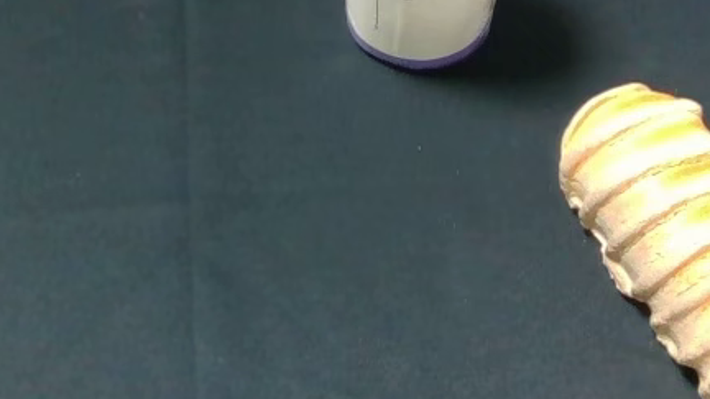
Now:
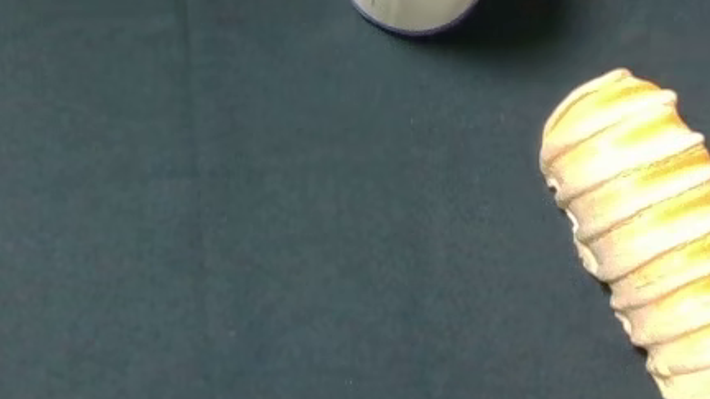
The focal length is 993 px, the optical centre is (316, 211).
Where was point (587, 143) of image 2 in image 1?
[609, 145]
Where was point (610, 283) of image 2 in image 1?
[648, 297]
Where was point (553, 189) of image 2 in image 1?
[575, 209]
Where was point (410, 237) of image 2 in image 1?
[420, 261]
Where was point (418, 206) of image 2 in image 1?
[428, 229]
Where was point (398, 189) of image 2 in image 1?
[406, 213]
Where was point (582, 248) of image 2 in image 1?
[613, 266]
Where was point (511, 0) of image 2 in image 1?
[519, 39]
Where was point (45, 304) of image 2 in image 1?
[12, 331]
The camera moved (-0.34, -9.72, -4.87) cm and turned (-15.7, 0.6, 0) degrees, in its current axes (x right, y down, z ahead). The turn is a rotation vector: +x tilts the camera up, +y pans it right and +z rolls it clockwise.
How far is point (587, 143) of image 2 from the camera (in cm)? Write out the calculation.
In image 1: (609, 145)
Lens distortion: small
Corrected for the turn = (609, 145) rotated by (15.7, -0.6, 0) degrees = (614, -140)
Disparity in y = -140 - 143 = -283 px
Pixels from centre = -140 - 211 = -351 px
Depth = (focal length * move down - pixels from centre * move ahead) / disparity = (993 * (-9.72) - (-351) * (-4.87)) / (-283) = (-9651.96 - 1709.37) / (-283) = -11361.33 / (-283) = 40.1 cm
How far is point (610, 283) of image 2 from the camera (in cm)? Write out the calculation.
In image 1: (648, 297)
Lens distortion: small
Corrected for the turn = (648, 297) rotated by (15.7, -0.6, 0) degrees = (641, 23)
Disparity in y = 23 - 283 = -260 px
Pixels from centre = 23 - 211 = -188 px
Depth = (focal length * move down - pixels from centre * move ahead) / disparity = (993 * (-9.72) - (-188) * (-4.87)) / (-260) = (-9651.96 - 915.56) / (-260) = -10567.52 / (-260) = 40.6 cm
